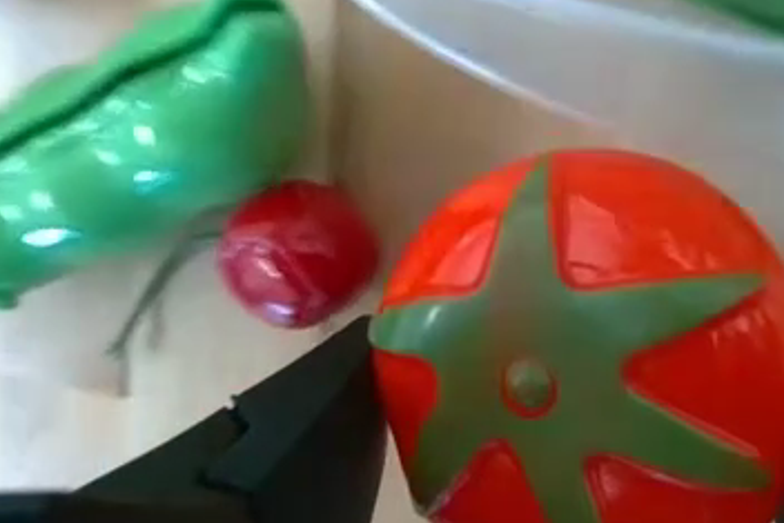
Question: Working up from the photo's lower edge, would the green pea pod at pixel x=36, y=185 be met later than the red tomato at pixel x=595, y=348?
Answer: yes

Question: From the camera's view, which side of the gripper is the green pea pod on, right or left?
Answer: left

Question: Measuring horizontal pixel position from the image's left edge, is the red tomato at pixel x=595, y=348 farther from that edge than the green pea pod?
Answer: yes

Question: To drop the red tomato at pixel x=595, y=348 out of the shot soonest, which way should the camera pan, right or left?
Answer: left

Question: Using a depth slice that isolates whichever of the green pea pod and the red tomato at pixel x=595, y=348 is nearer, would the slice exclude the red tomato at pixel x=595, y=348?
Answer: no

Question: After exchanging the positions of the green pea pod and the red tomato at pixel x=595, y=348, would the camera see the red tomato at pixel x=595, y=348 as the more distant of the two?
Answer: yes

